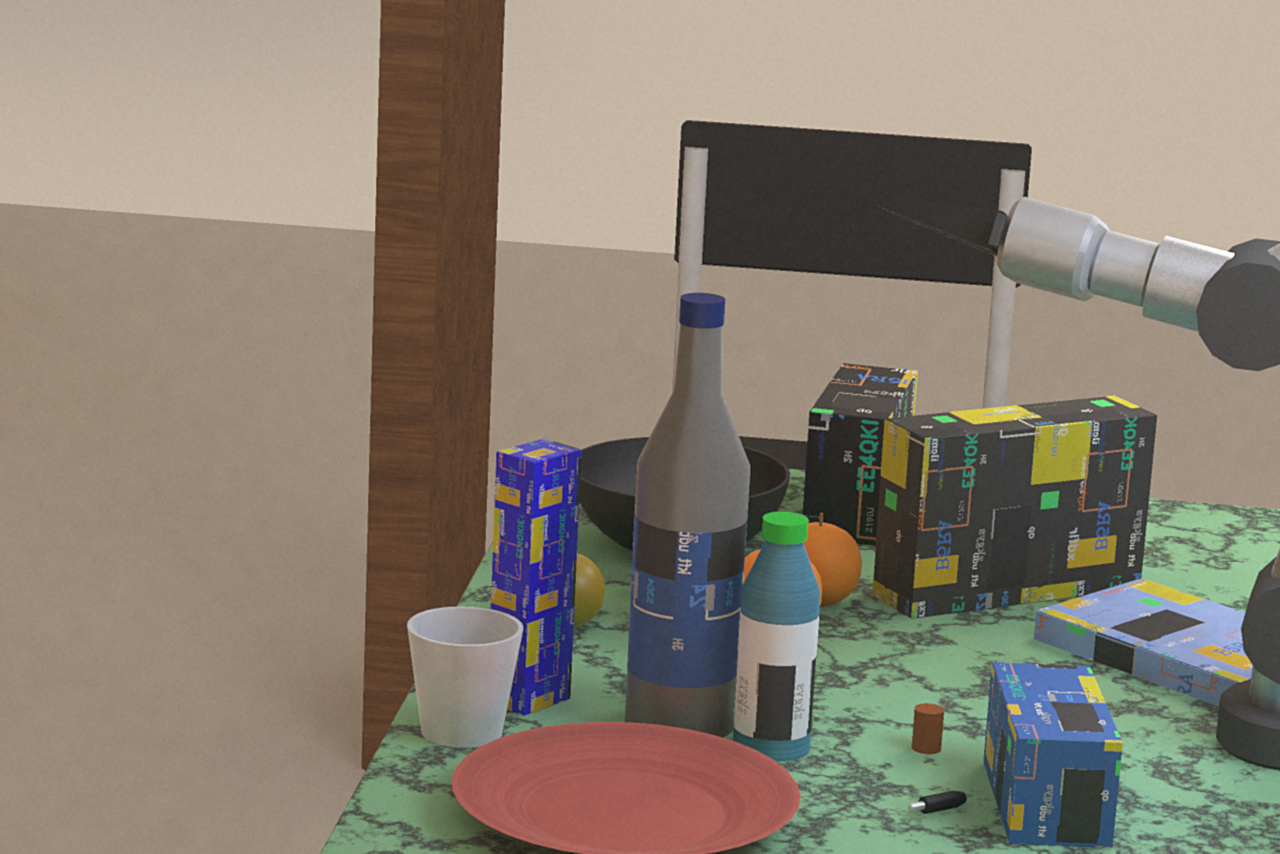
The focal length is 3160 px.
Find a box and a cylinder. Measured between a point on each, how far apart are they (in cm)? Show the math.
Box: at (537, 565), depth ≈ 214.8 cm
Cylinder: at (927, 728), depth ≈ 213.7 cm
Difference across the image ≈ 28.6 cm
Depth difference = 214.8 − 213.7 = 1.1 cm
Total distance = √(difference across the image² + depth difference²) = √(28.6² + 1.1²) = 28.6 cm
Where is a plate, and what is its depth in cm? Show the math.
Location: (625, 789)
Edges: (452, 788), (798, 788)
Apparent span = 798 − 452 = 346 px
True span ≈ 22.1 cm
Depth = focal length × true span / apparent span = 3160 × 22.1 / 346 = 201.8 cm
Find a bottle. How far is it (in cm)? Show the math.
Location: (689, 543)
Edges: (679, 727), (702, 293)
Apparent span = √((702 − 679)² + (727 − 293)²) = 435 px
True span ≈ 29.5 cm
Depth = focal length × true span / apparent span = 3160 × 29.5 / 435 = 214.3 cm
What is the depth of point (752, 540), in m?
2.571
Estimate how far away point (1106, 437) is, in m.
2.443
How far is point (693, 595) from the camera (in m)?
2.110
